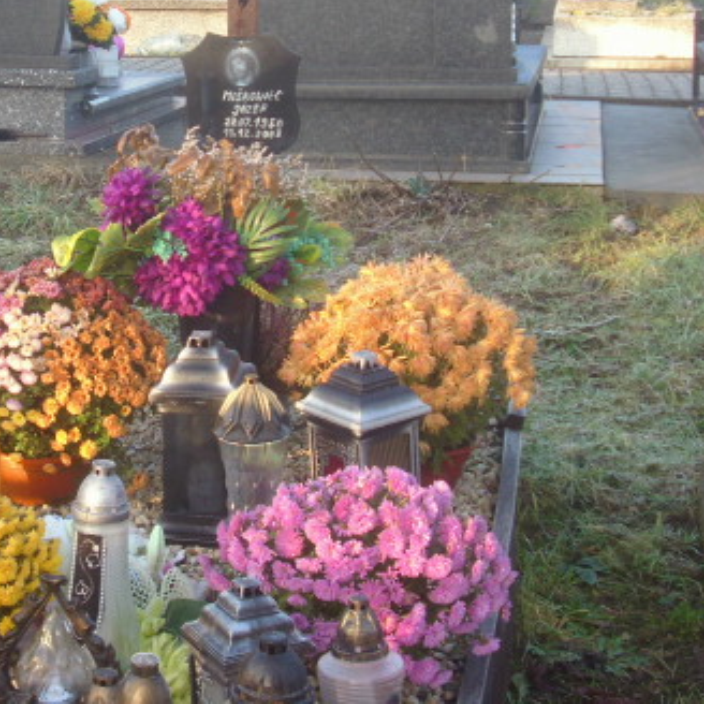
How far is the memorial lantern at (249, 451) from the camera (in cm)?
322.3
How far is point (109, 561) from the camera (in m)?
2.89
